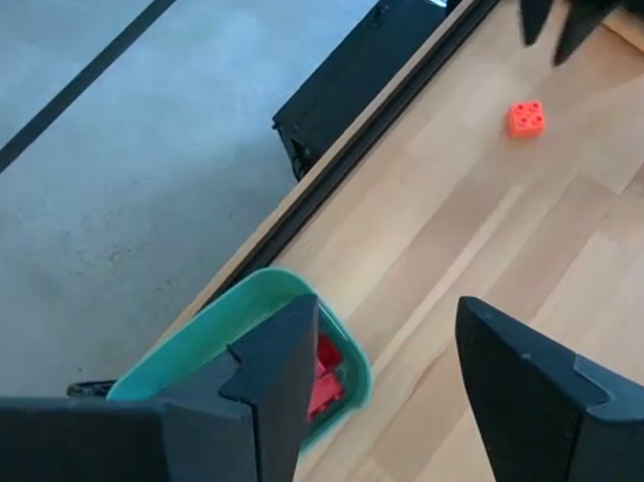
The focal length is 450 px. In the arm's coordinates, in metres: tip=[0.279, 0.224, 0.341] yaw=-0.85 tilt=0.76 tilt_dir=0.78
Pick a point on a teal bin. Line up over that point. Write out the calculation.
Teal bin: pixel (254, 299)
Spot straight below the gripper: (380, 401)
Offset right in the image ≈ -0.117 m
Offset up in the image ≈ 0.090 m
Image right, in the arm's axes = (cos(yaw), sin(yaw)) = (cos(-0.85), sin(-0.85)) = (0.660, -0.751)
Image up, in the arm's axes = (-sin(yaw), cos(yaw)) = (0.751, 0.660)
Move = offset right × image right + offset up × image up = -0.117 × (0.660, -0.751) + 0.090 × (0.751, 0.660) = (-0.010, 0.147) m
Goal = tip + move = (0.279, 0.224) + (-0.010, 0.147) = (0.269, 0.371) m
Length of the move = √((-0.010)² + 0.147²) = 0.147 m
Already lined up (within 0.02 m)? 0.147 ≥ 0.02, so no
